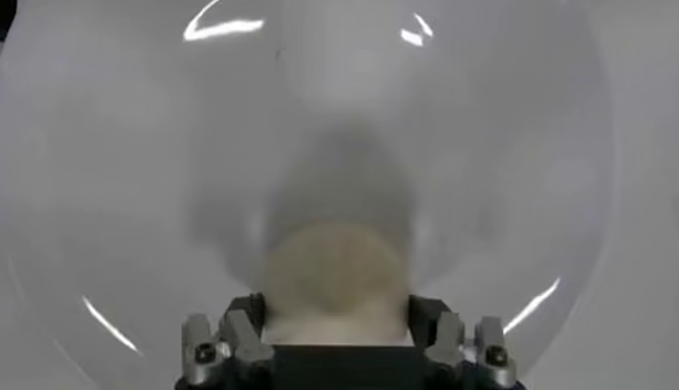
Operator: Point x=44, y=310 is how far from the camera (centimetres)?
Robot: Its depth is about 21.0 centimetres.
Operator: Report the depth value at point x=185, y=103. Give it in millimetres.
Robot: Somewhere near 236 millimetres.
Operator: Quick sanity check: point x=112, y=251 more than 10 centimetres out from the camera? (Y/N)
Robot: Y
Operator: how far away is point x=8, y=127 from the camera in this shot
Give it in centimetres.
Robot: 21.1 centimetres, roughly.
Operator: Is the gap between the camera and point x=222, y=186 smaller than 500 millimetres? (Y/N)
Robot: Y
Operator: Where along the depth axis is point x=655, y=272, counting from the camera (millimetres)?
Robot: Depth: 261 millimetres.
